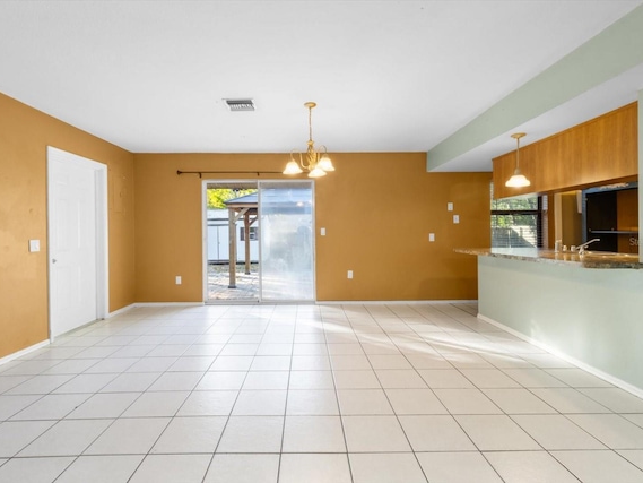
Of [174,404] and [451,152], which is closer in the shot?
[174,404]

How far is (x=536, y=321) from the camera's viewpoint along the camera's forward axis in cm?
375

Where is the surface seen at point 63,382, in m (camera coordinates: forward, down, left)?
(2.81, 1.15, 2.11)

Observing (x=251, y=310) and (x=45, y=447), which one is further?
(x=251, y=310)

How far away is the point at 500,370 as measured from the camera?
10.1 ft

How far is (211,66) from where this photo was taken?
9.17ft

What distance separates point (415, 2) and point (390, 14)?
16cm

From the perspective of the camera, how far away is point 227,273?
1071cm

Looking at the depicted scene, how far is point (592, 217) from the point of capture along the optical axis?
5.19m

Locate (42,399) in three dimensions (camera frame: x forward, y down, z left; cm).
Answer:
(252, 116, 205)

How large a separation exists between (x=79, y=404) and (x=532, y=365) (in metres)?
3.67

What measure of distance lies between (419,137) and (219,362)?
3.88 meters

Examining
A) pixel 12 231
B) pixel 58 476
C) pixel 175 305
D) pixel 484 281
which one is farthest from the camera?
pixel 175 305

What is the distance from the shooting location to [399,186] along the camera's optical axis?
5.82 metres

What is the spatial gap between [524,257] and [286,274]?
356 cm

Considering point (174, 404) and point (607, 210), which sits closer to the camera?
point (174, 404)

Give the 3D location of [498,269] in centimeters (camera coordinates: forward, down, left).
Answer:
(442, 35, -219)

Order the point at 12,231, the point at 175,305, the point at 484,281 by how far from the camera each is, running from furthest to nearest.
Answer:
1. the point at 175,305
2. the point at 484,281
3. the point at 12,231

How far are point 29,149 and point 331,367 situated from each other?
373 cm

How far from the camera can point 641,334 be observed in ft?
8.48

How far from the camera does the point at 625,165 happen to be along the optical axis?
9.70 ft

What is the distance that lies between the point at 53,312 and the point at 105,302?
101cm

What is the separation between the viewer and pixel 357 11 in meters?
2.18
